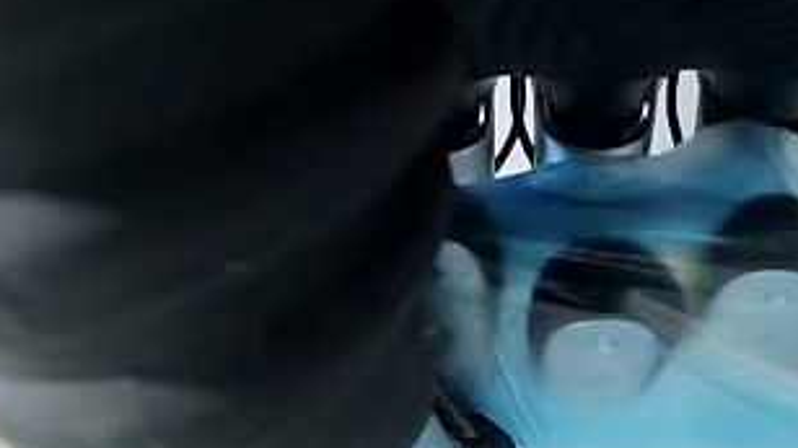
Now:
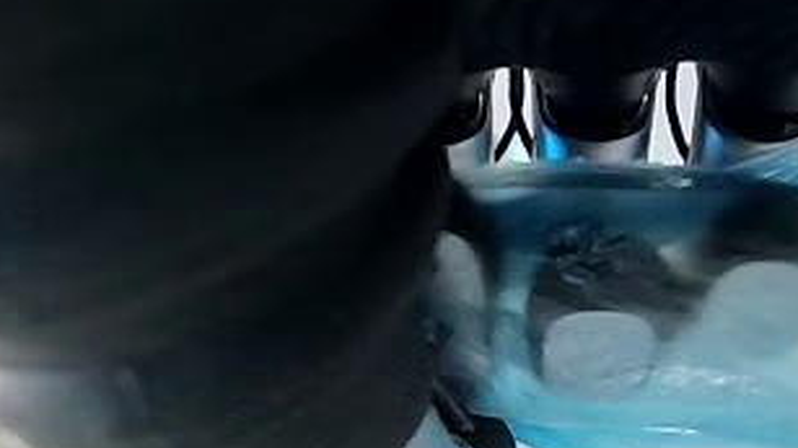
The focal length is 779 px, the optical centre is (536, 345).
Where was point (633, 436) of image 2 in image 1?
moved
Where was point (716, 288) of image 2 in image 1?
moved
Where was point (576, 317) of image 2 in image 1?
moved
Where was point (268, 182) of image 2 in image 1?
on the gripper
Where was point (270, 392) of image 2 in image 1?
on the gripper
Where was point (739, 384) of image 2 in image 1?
moved
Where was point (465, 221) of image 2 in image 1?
on the gripper
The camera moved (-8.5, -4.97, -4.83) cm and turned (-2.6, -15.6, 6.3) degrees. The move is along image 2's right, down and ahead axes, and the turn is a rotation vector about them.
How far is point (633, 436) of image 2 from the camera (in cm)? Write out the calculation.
Match in image 1: it moved, so can't triangulate
Depth ≈ 9.2 cm
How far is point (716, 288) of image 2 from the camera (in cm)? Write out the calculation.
Match in image 1: it moved, so can't triangulate
Depth ≈ 8.1 cm
